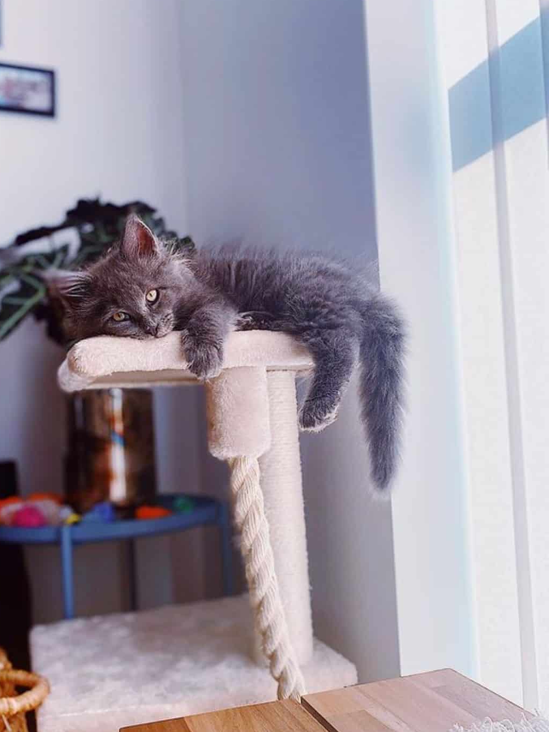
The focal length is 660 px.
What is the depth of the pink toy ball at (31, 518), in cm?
135.4
